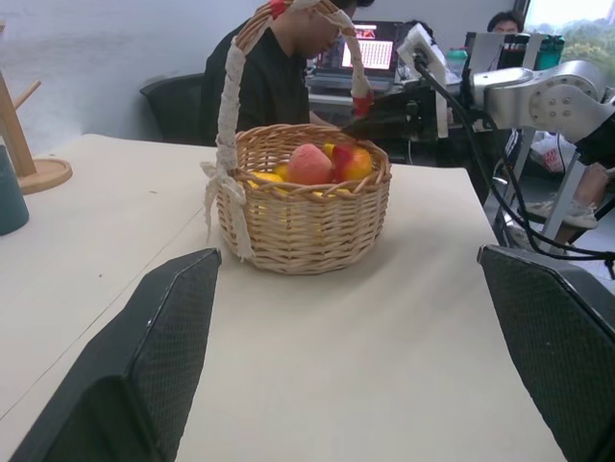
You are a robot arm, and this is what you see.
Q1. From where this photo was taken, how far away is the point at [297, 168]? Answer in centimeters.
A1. Maybe 44.1cm.

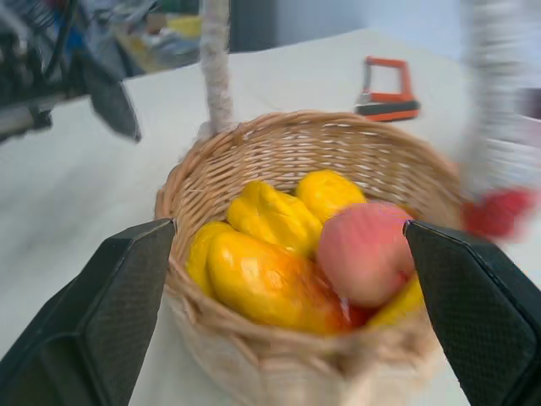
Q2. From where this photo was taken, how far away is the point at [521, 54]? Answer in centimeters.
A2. Maybe 11.4cm.

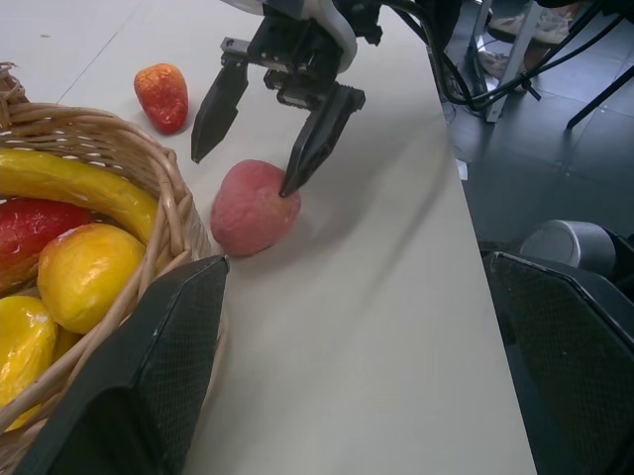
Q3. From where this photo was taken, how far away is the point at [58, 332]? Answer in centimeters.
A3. Maybe 18.0cm.

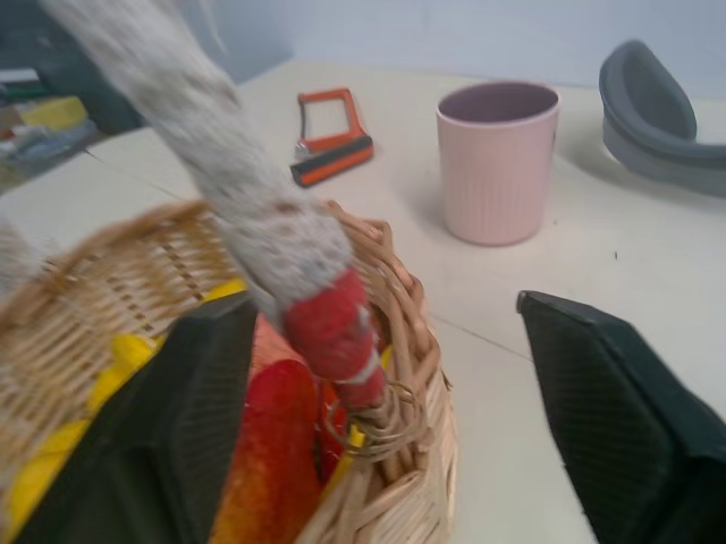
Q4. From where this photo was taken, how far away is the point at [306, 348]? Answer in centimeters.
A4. Maybe 7.6cm.

